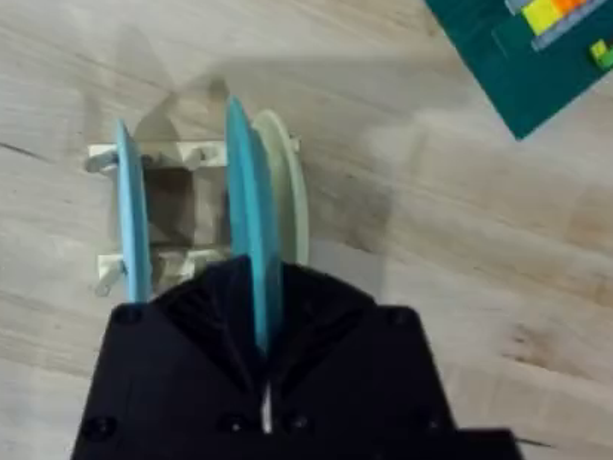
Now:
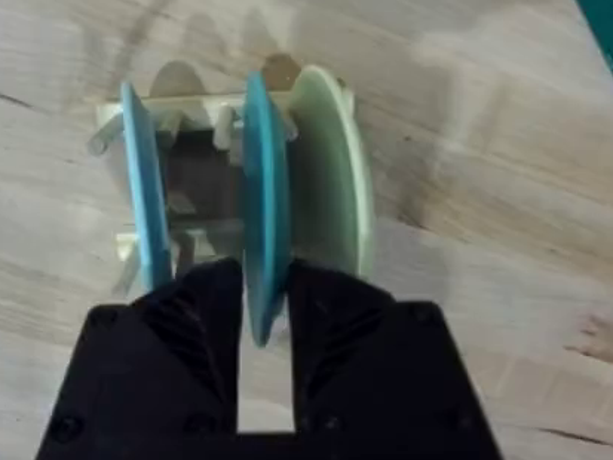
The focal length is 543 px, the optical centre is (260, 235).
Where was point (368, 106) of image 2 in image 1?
[317, 151]
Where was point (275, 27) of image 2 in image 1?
[237, 91]
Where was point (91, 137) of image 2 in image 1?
[87, 180]
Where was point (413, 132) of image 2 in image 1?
[353, 171]
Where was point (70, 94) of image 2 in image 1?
[70, 145]
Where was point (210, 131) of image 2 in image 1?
[181, 168]
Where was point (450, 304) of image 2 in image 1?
hidden
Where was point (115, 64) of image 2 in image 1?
[107, 120]
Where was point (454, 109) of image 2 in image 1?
[384, 151]
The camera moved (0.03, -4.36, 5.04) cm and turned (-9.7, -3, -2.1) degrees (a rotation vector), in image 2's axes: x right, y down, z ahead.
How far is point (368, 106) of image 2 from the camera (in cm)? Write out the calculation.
Match in image 1: (317, 151)
Lens distortion: small
Corrected for the turn = (317, 151) rotated by (9.7, 3, 2.1) degrees = (354, 55)
Parallax in y = 55 - 106 = -51 px
Pixels from centre = 55 - 235 = -180 px
Depth = (focal length · move down - pixels from centre · move ahead) / parallax = (543 · (-4.36) - (-180) · 5.04) / (-51) = (-2367.48 - (-907.2)) / (-51) = -1460.28 / (-51) = 28.6 cm
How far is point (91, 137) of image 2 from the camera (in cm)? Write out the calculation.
Match in image 1: (87, 180)
Lens distortion: small
Corrected for the turn = (87, 180) rotated by (9.7, 3, 2.1) degrees = (117, 80)
Parallax in y = 80 - 137 = -57 px
Pixels from centre = 80 - 235 = -155 px
Depth = (focal length · move down - pixels from centre · move ahead) / parallax = (543 · (-4.36) - (-155) · 5.04) / (-57) = (-2367.48 - (-781.2)) / (-57) = -1586.28 / (-57) = 27.8 cm
